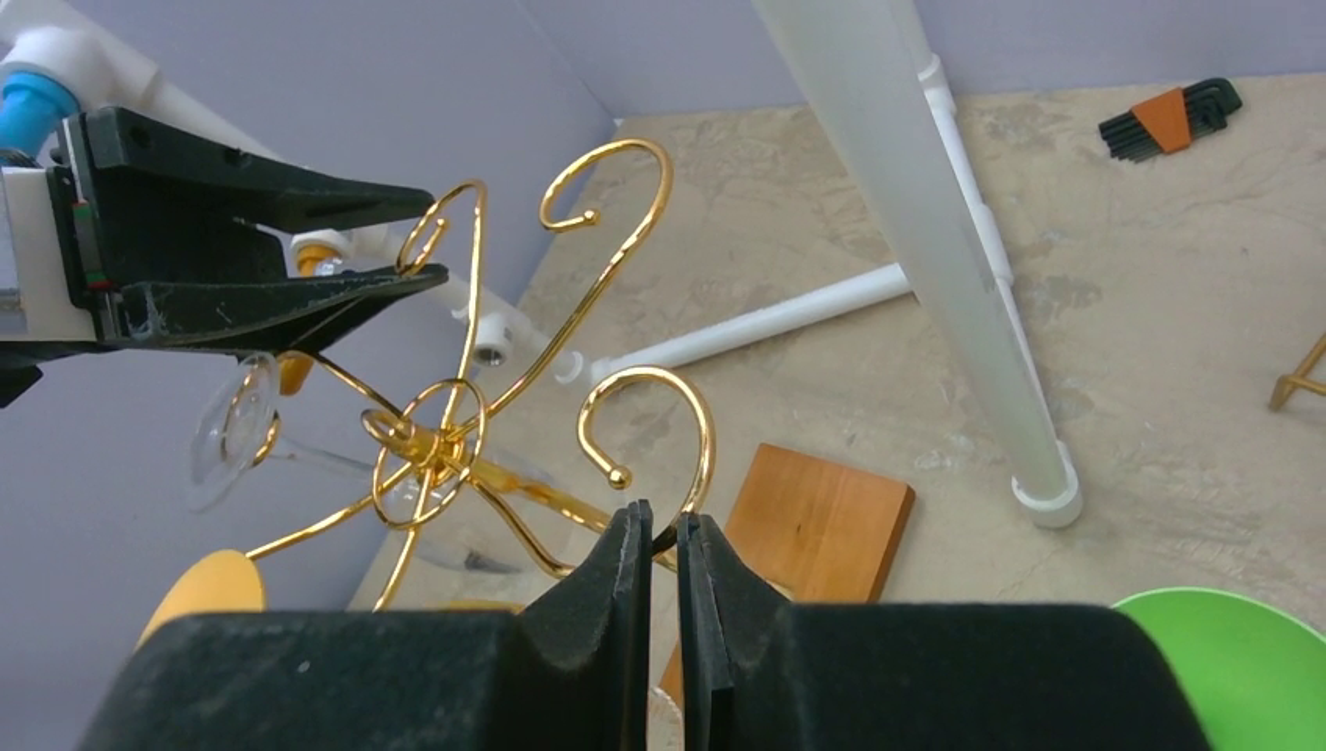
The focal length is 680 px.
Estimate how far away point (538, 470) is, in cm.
67.3
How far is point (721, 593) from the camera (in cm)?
9.0
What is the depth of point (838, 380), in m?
0.532
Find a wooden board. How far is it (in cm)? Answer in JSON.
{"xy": [812, 531], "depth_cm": 47.0}
